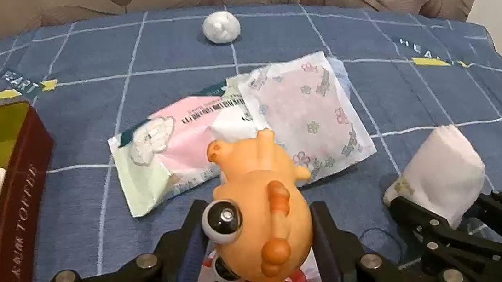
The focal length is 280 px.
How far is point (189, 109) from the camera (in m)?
0.220
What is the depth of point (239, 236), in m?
0.098
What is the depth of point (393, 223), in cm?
19.8
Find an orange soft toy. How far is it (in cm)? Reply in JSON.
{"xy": [256, 221], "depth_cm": 9.8}
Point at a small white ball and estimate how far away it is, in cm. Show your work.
Pixel: (221, 28)
Edges: (209, 39), (233, 15)
Apparent size = sqrt((233 - 209)^2 + (39 - 15)^2) = 34 px
Real size: about 4.2 cm
Distance from the camera = focal length * real size / apparent size = 280 * 4.2 / 34 = 34.6 cm
